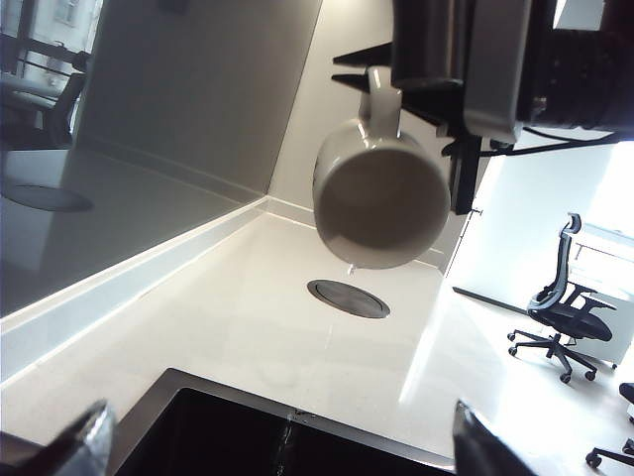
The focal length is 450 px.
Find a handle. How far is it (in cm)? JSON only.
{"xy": [381, 92], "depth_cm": 27.8}
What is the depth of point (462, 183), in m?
0.294
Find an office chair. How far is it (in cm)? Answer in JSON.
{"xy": [560, 311], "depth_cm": 309.0}
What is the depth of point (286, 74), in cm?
111.3
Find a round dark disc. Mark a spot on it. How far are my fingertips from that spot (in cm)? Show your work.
Where the fingertips would meet: at (281, 419), depth ≈ 9.5 cm
Round dark disc: at (347, 297), depth ≈ 85.4 cm
Forward = object depth − fingertip depth = 85.4 − 9.5 = 75.9 cm
Right of the fingertips ≈ 5.1 cm
Down from the fingertips ≈ 7.4 cm
Distance = √(forward² + right² + down²) = √(75.9² + 5.1² + 7.4²) = 76.4 cm
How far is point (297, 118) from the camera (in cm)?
130.7
